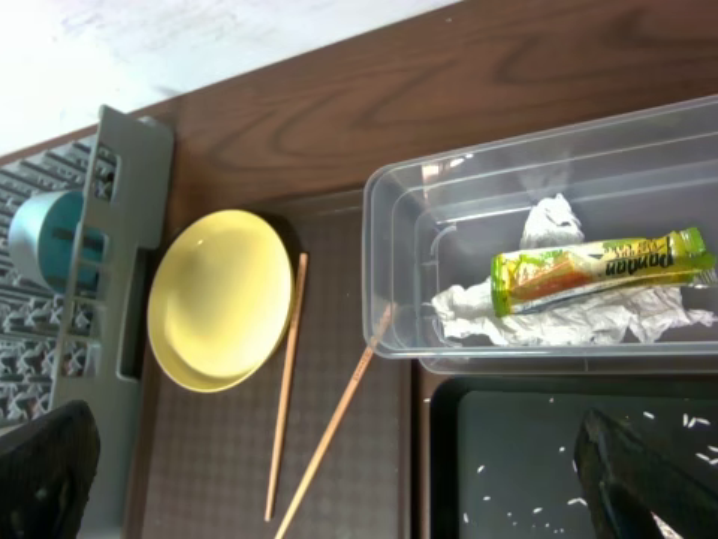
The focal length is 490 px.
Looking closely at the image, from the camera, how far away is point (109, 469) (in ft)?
1.56

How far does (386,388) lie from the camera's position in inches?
15.82

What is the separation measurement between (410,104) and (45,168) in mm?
501

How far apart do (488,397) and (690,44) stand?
0.992ft

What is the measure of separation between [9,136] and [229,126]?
0.44 metres

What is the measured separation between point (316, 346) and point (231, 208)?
0.19 meters

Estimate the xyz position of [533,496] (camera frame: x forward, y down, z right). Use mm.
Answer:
(340, 156, 119)

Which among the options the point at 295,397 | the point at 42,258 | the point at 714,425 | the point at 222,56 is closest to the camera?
the point at 714,425

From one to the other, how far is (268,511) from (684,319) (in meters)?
0.35

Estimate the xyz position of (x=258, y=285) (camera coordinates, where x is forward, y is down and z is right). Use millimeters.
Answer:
(484, 16, -102)

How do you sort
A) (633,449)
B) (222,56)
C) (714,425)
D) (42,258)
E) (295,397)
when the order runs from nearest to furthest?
(633,449)
(714,425)
(295,397)
(42,258)
(222,56)

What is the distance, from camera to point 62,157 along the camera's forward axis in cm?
59.5

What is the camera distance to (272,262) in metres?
0.48

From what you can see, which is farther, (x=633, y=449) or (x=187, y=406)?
(x=187, y=406)

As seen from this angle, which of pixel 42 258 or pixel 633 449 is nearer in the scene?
pixel 633 449

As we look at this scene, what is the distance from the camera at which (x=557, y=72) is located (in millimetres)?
409

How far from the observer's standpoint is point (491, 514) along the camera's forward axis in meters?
0.35

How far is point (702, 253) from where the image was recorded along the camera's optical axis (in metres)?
0.32

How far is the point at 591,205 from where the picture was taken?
1.197 ft

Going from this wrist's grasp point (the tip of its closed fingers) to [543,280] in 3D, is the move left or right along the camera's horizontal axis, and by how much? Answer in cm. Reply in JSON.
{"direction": "right", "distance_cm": 13.2}

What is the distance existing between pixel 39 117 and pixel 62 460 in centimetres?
76.9

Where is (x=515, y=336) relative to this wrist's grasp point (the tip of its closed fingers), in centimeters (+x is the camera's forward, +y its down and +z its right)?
(25.2, 1.2, 11.5)

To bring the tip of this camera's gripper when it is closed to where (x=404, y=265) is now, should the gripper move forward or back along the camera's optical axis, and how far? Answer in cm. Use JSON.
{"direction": "forward", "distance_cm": 27.3}

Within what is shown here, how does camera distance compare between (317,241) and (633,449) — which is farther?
(317,241)

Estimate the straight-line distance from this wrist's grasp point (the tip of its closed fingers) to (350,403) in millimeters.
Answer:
327

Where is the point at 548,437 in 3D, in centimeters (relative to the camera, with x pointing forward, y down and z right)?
(34.5, 11.7, 13.1)

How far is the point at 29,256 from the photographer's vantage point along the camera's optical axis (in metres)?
0.47
